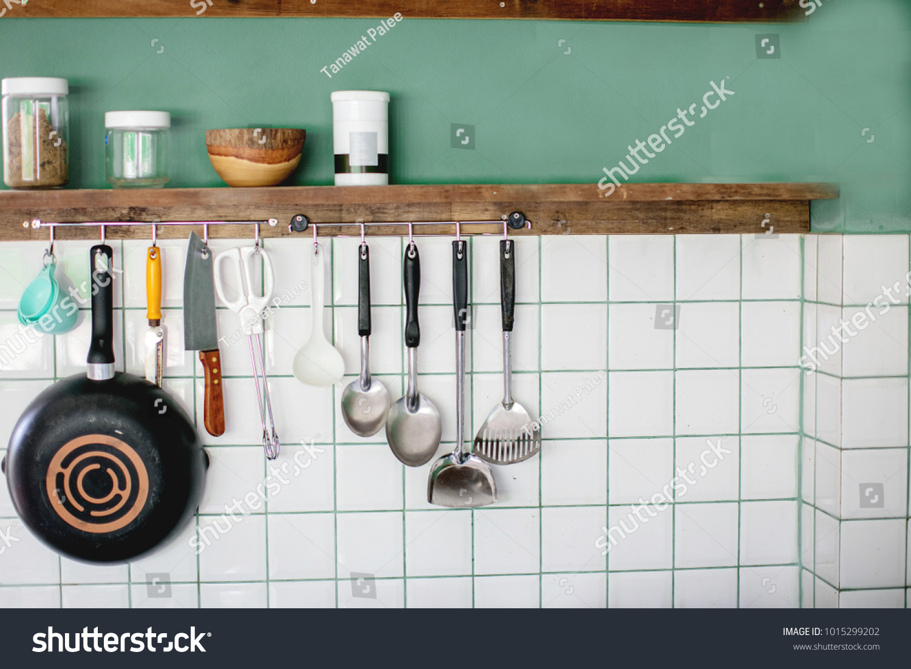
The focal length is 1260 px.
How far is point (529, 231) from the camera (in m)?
1.906
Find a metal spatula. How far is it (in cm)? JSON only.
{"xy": [458, 464], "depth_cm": 190.6}
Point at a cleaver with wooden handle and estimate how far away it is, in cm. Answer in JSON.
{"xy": [203, 329], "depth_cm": 185.5}
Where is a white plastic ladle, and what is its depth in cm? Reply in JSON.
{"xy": [318, 346], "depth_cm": 187.8}
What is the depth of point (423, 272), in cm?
190.1
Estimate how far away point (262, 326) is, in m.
1.888
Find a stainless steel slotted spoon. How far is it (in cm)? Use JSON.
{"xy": [508, 414], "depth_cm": 191.0}
